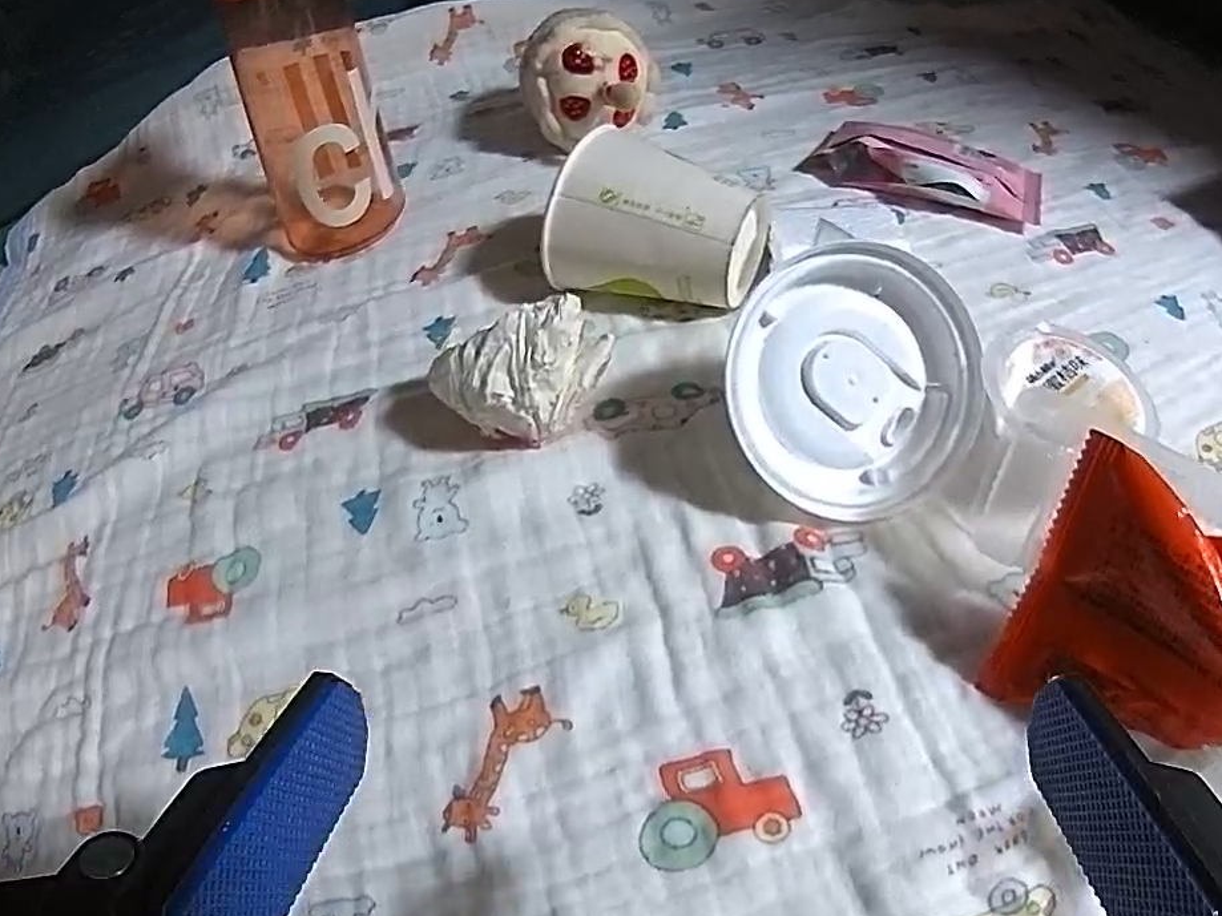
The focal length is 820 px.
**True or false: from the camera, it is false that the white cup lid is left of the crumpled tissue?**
true

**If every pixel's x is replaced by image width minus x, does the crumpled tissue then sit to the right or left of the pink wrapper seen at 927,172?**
right

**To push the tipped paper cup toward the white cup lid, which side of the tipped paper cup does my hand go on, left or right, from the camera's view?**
left

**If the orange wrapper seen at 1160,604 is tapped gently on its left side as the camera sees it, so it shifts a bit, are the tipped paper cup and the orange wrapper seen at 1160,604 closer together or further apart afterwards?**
further apart

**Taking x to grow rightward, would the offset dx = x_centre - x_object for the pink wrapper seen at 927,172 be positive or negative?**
negative

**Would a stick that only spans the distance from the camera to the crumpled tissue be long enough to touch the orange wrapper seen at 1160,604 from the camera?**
yes

